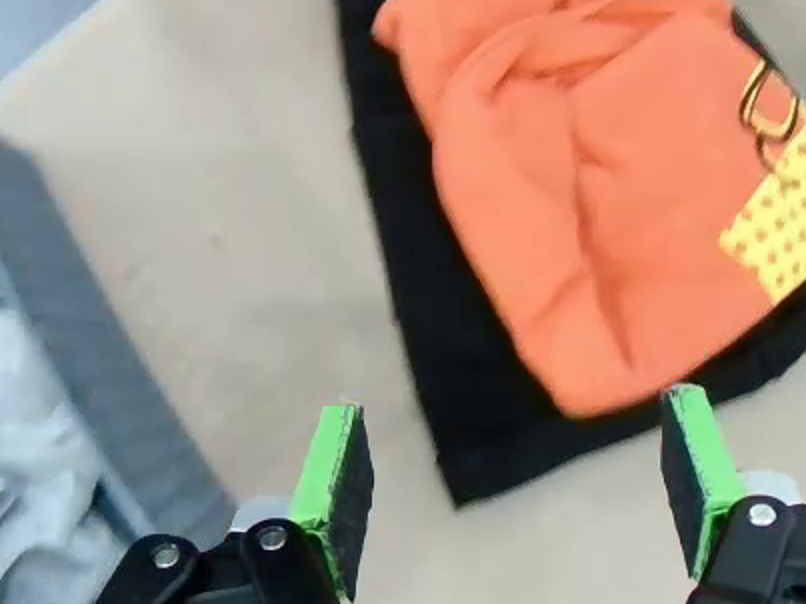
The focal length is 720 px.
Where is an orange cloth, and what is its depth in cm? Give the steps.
Pixel: (581, 77)
Edges: (454, 225), (749, 48)
Apparent size = √((749 − 454)² + (225 − 48)²) = 344 px
True size ≈ 17.6 cm
Depth = focal length × true size ÷ apparent size = 720 × 17.6 ÷ 344 = 36.8 cm
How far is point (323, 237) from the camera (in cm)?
40.8
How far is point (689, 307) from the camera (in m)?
0.338
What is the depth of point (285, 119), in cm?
41.7
